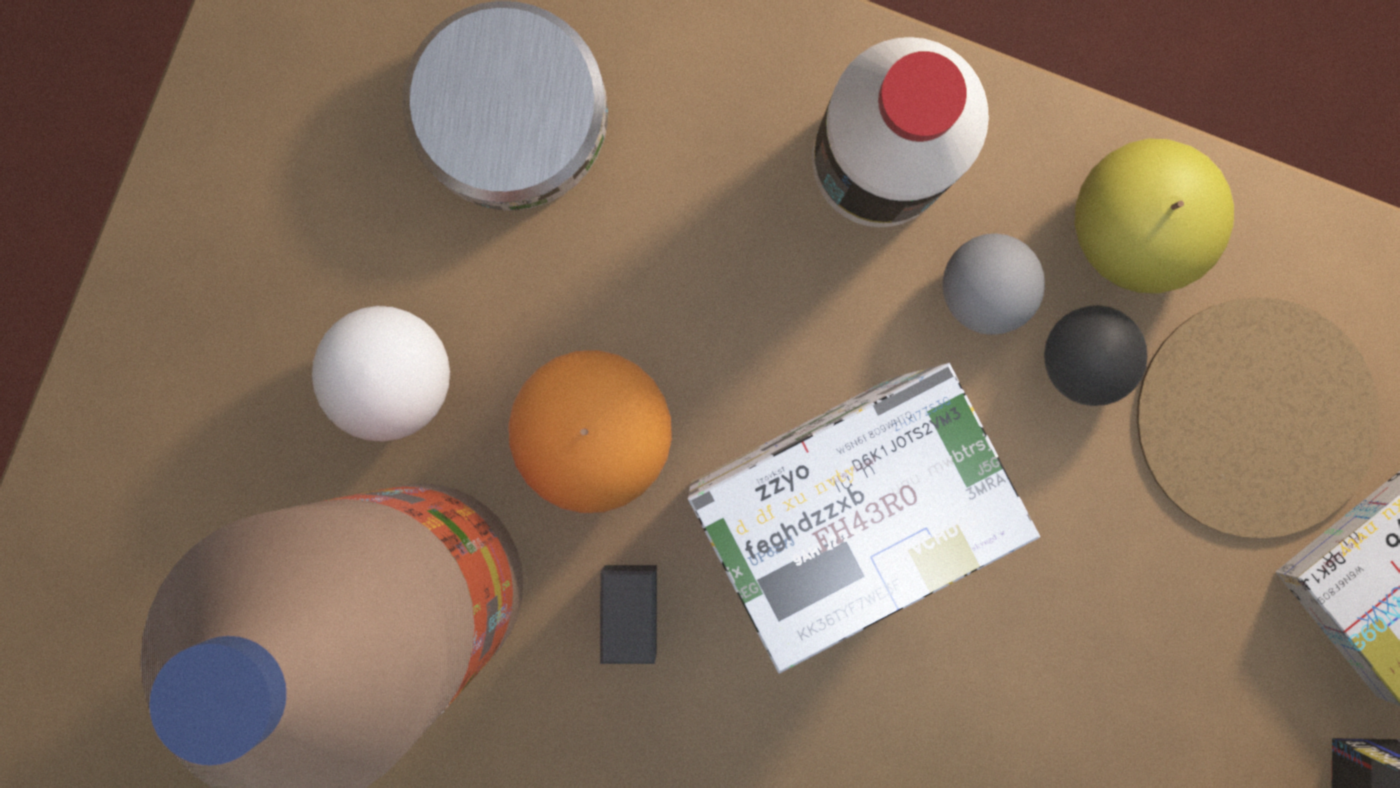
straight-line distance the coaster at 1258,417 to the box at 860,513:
0.26 m
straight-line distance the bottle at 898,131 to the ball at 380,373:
0.23 m
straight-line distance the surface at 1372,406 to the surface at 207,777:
0.51 m
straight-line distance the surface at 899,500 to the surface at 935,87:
0.15 m
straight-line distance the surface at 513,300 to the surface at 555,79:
0.10 m
